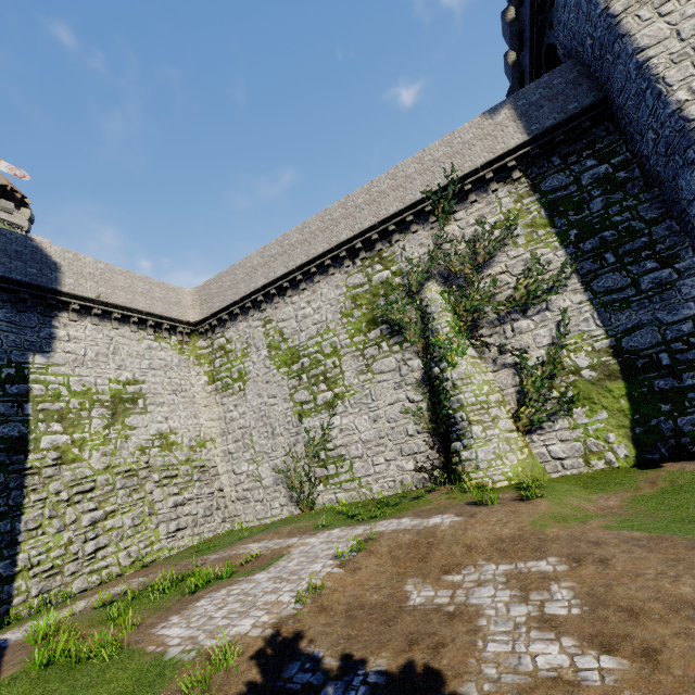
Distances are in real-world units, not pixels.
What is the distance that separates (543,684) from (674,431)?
1209 centimetres

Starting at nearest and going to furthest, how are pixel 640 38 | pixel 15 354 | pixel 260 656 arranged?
pixel 260 656 < pixel 640 38 < pixel 15 354

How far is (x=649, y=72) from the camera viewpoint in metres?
11.6

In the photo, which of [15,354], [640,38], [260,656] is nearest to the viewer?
[260,656]

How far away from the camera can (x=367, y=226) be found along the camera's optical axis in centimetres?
1842

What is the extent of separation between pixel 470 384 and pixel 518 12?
19.5 m

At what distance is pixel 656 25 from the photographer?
11625 mm

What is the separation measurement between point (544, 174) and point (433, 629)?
17209 mm

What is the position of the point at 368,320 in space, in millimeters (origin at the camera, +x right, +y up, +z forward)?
(1110, 1395, 18219)

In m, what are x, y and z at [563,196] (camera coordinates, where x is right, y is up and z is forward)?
(9.24, 6.49, 14.89)

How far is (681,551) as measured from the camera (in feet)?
22.3

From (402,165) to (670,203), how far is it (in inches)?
445

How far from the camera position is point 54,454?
14.6 metres

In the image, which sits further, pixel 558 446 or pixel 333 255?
pixel 333 255

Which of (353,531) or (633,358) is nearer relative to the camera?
(353,531)

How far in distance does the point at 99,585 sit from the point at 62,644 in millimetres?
7545

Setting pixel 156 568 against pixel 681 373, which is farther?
pixel 156 568

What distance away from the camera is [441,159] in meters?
17.1

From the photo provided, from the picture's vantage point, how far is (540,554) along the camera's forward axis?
775 centimetres

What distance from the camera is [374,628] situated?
21.2ft

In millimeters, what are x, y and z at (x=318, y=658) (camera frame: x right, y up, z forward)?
(-476, -5145, 5746)

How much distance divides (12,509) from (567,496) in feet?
62.9

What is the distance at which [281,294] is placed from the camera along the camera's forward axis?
69.3 feet
